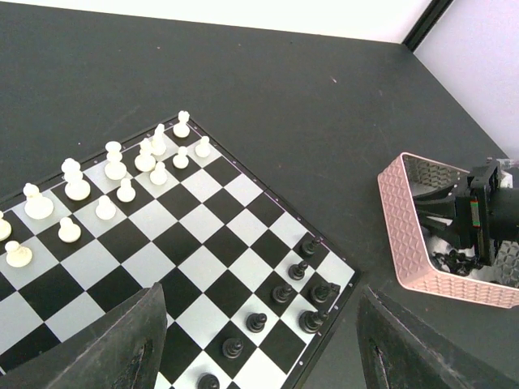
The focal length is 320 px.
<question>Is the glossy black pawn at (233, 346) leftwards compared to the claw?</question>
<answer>yep</answer>
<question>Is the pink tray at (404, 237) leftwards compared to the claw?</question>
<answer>nope</answer>
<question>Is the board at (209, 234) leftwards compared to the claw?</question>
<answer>yep</answer>
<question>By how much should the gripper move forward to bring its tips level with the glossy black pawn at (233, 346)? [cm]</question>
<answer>9.6cm</answer>
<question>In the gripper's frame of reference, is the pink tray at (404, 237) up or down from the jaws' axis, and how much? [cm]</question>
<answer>12.8cm down</answer>
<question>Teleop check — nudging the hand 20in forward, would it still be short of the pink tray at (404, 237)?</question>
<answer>nope</answer>
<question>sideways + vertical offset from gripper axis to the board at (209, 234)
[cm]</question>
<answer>5.1cm left / 9.0cm down</answer>
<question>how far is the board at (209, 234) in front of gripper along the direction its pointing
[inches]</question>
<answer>7.2in</answer>
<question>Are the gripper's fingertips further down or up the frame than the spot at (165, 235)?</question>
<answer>down</answer>
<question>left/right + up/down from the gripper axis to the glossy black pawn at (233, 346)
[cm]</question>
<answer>2.3cm left / 13.6cm down</answer>
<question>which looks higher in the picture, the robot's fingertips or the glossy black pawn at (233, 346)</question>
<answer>the robot's fingertips</answer>
